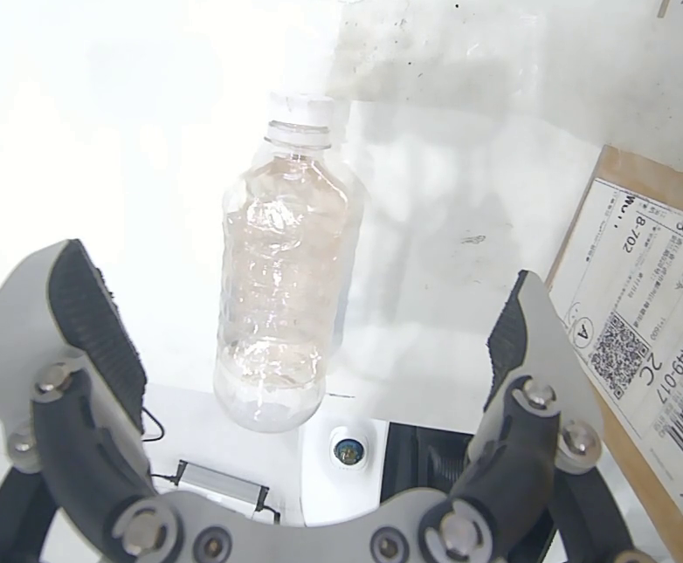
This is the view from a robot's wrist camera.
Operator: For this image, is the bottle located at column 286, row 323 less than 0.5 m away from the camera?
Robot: Yes.
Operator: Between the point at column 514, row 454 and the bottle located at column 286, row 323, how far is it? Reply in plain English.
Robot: Measured in 3D, the distance from the bottle located at column 286, row 323 to the point at column 514, row 454 is 0.147 m.
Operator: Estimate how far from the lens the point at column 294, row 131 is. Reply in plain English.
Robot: Seen from the camera, the point at column 294, row 131 lies at a depth of 0.175 m.
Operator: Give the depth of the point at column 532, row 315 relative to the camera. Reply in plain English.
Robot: The point at column 532, row 315 lies at roughly 0.105 m from the camera.
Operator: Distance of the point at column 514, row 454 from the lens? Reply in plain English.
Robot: The z-distance from the camera to the point at column 514, row 454 is 0.076 m.
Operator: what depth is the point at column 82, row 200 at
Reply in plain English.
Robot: As far as I can tell, the point at column 82, row 200 is 0.242 m from the camera.
